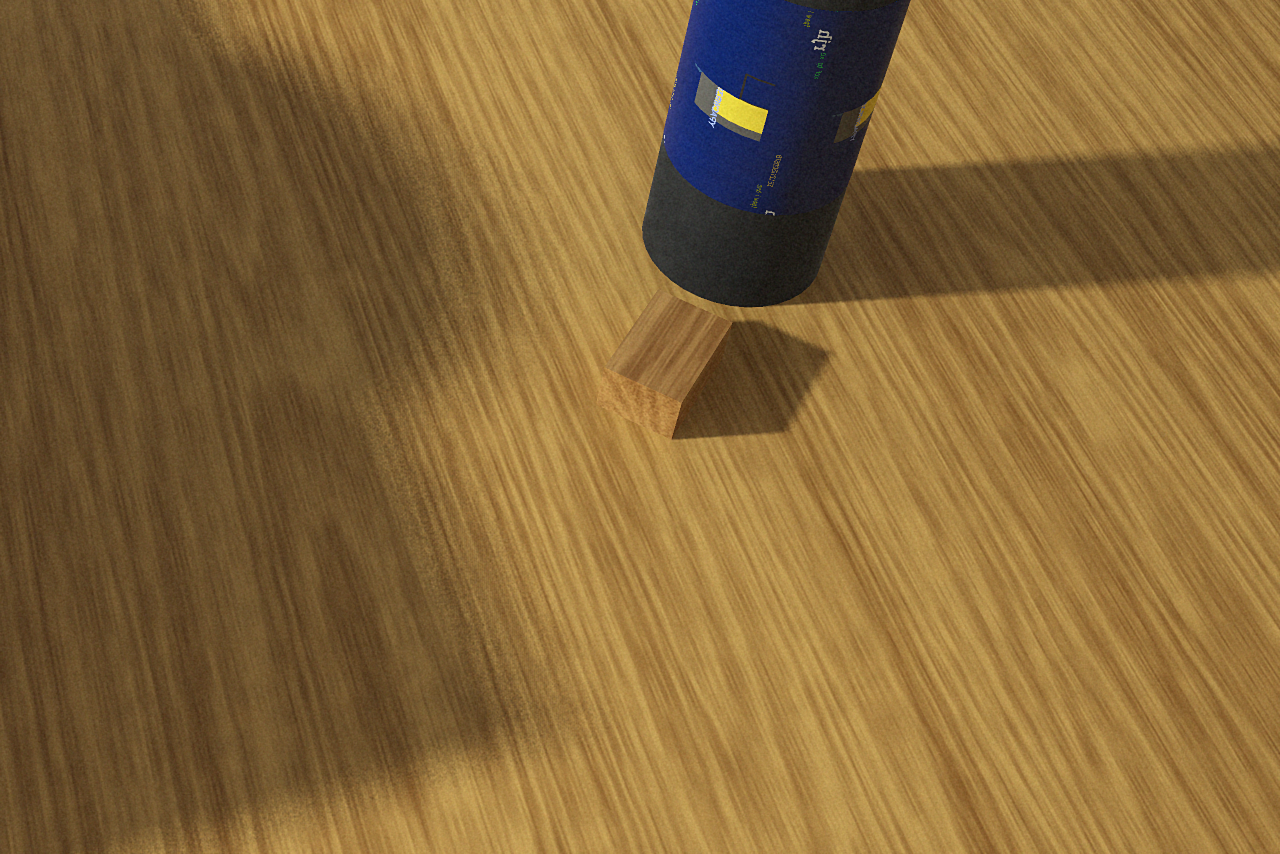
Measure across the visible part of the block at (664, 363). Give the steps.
Physical span ≈ 2.7 cm
Endpoints: (624, 338), (703, 388)
Span in pixels = √((703 - 624)² + (388 - 338)²) = 93 px
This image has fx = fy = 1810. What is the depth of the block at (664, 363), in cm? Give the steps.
Distance = focal length × physical span / span in pixels = 1810 × 2.7 / 93 = 52.5 cm
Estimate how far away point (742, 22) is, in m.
0.500
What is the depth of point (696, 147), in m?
0.538
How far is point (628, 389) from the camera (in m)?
0.527
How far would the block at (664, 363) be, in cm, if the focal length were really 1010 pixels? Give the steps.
Distance = focal length × physical span / span in pixels = 1010 × 2.7 / 93 = 29.3 cm
